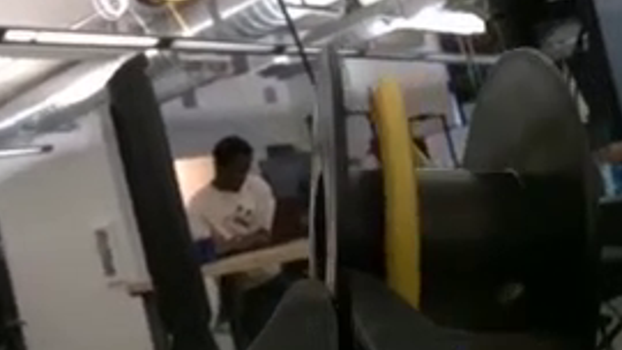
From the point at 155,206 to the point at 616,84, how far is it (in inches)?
51.89

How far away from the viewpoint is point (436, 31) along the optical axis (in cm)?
521.3

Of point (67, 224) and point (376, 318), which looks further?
point (67, 224)

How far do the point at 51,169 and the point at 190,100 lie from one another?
1.059 m

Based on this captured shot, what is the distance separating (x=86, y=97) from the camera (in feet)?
16.428

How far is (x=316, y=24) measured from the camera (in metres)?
5.289

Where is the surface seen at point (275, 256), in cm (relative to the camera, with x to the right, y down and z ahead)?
(-14.1, 31.6, 288.4)

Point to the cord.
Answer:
(395,194)

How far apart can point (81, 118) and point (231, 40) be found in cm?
115.1

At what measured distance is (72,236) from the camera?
16.349 ft

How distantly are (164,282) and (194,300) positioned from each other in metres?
0.091

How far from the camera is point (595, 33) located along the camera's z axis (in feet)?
2.788

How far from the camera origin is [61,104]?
499.3 cm

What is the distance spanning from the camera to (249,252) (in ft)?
10.085

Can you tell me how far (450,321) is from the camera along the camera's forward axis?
132mm

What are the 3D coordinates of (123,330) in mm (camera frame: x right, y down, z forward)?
(-1254, 1037, 4912)

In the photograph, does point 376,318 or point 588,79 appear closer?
point 376,318
